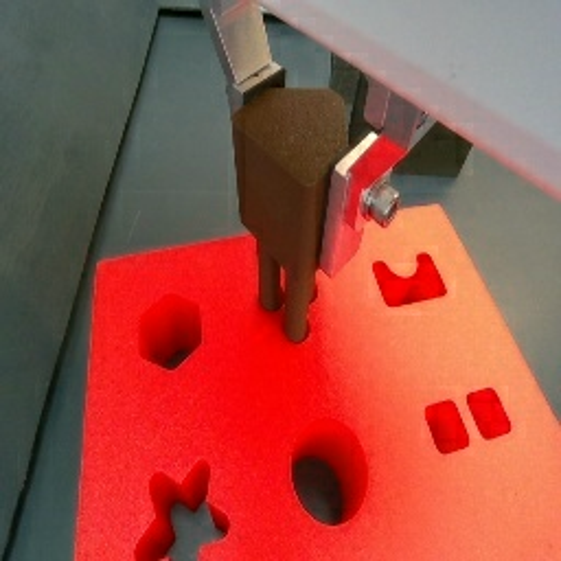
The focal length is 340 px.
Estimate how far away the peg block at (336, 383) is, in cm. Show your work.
True size ≈ 23.1 cm
Edge pixels: (88, 383), (535, 383)
Apparent size = 535 - 88 = 447 px
Depth = focal length × true size / apparent size = 340 × 23.1 / 447 = 17.6 cm
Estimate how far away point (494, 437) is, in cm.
17.6
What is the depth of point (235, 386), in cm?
16.9
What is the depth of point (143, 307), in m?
0.18
